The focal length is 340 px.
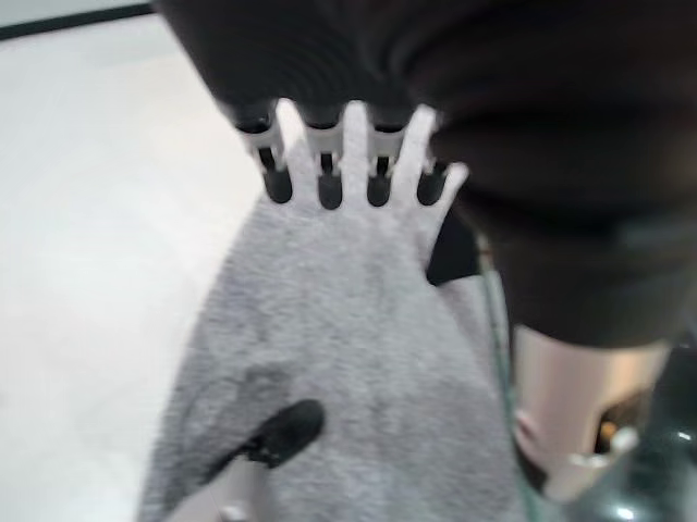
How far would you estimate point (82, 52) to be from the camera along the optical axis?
30.61 inches

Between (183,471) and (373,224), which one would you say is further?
(373,224)

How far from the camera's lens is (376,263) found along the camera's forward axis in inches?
27.53

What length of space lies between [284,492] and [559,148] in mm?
602

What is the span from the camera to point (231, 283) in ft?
2.044

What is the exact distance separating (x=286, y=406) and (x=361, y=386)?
130 millimetres

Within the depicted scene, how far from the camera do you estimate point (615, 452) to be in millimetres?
53

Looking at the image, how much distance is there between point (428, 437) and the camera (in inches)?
22.91

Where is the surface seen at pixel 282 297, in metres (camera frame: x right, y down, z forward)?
(-0.139, 0.030, 0.632)

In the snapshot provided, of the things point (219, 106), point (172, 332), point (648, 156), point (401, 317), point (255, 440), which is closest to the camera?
point (648, 156)

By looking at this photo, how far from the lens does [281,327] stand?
610 millimetres

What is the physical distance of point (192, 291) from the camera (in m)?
0.610

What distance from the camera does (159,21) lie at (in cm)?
85.1

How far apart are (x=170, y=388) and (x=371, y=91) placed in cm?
60.9

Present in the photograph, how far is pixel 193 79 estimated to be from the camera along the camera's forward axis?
31.20 inches

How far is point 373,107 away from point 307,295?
1.930 ft

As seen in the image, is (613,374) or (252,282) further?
(252,282)

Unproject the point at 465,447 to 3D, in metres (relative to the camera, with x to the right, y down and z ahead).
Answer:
(0.188, 0.288, 0.588)

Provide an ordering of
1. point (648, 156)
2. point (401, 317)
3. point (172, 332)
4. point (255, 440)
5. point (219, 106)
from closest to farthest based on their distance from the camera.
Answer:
point (648, 156) < point (219, 106) < point (255, 440) < point (172, 332) < point (401, 317)

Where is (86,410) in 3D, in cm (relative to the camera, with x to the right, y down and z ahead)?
(-41.6, 19.9, 51.8)

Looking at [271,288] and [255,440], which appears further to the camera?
[271,288]

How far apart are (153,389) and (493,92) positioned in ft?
2.094

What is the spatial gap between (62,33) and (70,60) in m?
0.105
